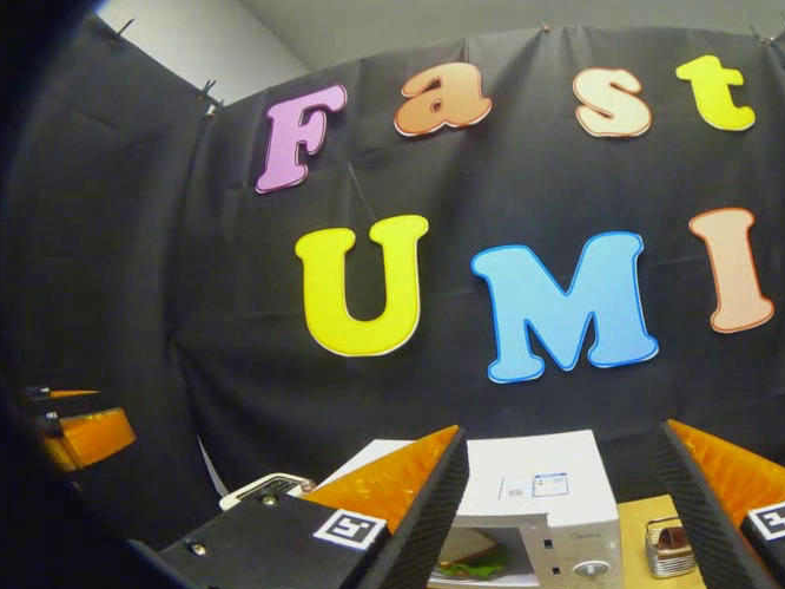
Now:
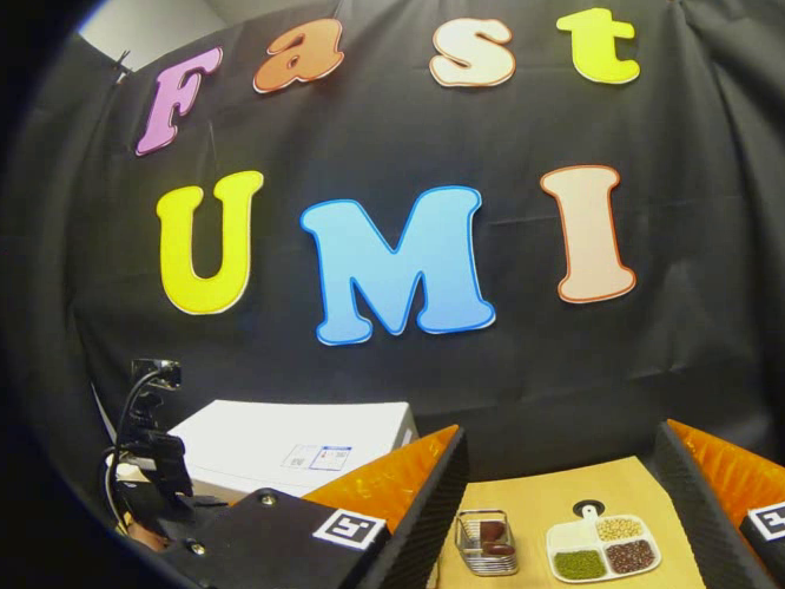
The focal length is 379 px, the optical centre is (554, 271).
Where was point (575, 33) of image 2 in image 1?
[694, 82]
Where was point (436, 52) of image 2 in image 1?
[579, 102]
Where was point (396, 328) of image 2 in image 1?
[568, 364]
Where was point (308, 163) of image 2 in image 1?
[470, 209]
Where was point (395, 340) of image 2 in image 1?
[565, 375]
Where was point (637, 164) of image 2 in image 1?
[766, 204]
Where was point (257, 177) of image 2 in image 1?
[421, 222]
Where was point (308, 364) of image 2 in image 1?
[476, 400]
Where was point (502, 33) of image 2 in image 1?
[632, 83]
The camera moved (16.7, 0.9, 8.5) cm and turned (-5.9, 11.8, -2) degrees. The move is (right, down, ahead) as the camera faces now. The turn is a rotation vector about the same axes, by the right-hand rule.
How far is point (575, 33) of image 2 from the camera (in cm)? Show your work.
Same point in image 1: (694, 82)
Lens distortion: too large to triangulate
Depth by eye: about 75.1 cm
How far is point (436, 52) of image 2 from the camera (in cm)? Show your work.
Same point in image 1: (579, 102)
Lens distortion: too large to triangulate
Depth by eye: about 66.8 cm
